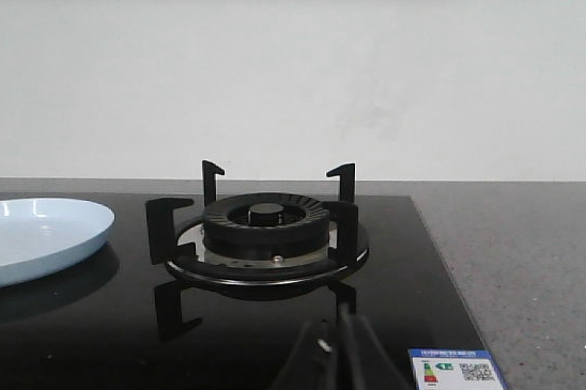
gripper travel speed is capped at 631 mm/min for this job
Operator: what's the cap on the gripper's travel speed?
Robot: 631 mm/min
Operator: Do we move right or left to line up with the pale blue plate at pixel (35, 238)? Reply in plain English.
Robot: Looks like left.
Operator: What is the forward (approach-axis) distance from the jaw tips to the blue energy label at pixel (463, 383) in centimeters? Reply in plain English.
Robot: Around 12.7 cm to go.
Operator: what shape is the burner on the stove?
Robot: round, like a ring
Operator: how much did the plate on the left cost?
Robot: i can't tell what the plate cost from a photo.
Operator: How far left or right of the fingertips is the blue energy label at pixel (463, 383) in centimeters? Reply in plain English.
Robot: Approximately 6.6 cm right.
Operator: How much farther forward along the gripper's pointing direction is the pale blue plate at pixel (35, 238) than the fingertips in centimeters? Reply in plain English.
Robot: 33.2 cm along the approach axis.
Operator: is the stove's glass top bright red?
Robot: no, the stove's glass top is black.
